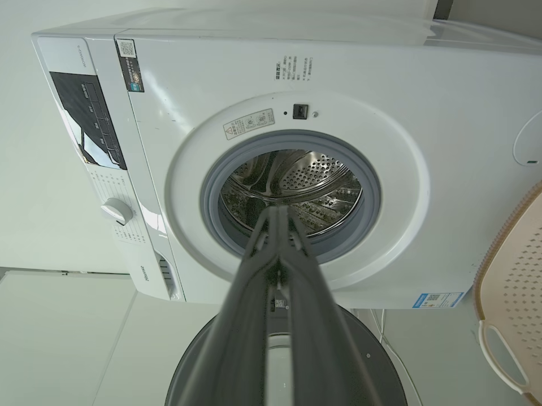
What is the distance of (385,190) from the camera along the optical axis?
0.503 m

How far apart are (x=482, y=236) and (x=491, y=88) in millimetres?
313

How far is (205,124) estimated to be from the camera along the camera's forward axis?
1.386 feet

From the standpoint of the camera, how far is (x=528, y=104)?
382mm

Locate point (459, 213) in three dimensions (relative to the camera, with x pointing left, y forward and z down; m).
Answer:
(-0.352, 0.513, 0.020)

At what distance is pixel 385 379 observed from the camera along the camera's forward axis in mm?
548

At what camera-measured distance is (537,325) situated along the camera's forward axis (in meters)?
0.450

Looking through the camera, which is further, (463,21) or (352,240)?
(463,21)

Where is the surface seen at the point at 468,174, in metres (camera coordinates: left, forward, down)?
(-0.330, 0.458, -0.048)

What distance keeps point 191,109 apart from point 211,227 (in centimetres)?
24.9

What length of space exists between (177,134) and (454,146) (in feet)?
1.406

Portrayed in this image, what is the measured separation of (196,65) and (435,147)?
37.0cm

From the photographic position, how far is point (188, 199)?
520 millimetres

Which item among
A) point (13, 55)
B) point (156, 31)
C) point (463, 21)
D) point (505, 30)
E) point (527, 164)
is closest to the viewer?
point (156, 31)

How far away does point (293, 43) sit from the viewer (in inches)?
13.43

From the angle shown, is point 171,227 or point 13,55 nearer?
point 171,227

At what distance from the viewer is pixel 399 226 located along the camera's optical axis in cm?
55.4

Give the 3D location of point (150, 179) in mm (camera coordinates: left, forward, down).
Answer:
(207, 481, -40)

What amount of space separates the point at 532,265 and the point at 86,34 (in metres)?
0.759

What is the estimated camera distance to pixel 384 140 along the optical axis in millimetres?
442

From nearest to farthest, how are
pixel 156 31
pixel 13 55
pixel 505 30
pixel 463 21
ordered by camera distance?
pixel 156 31 < pixel 505 30 < pixel 463 21 < pixel 13 55

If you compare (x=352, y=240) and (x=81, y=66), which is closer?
(x=81, y=66)

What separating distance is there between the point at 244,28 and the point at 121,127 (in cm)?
23.4
